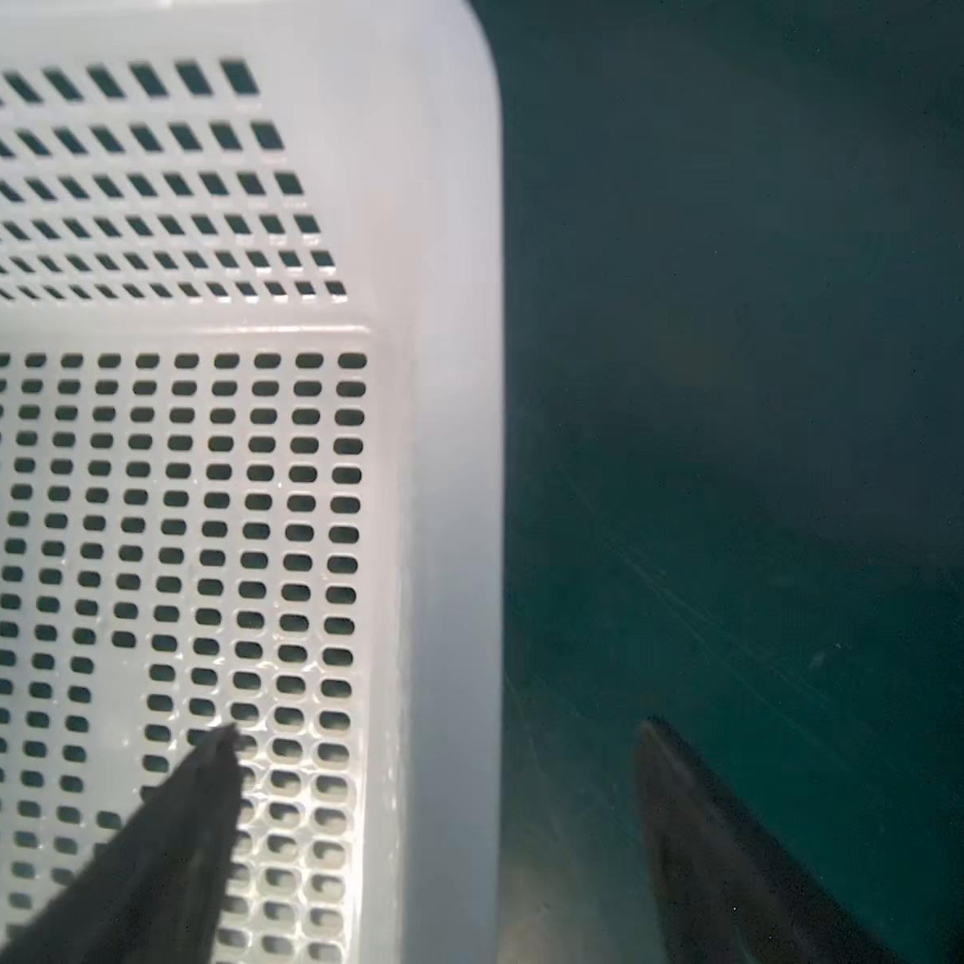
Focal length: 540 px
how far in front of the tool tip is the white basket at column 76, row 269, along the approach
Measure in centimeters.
About 11.0 centimeters.
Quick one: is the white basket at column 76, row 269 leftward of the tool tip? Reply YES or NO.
YES.
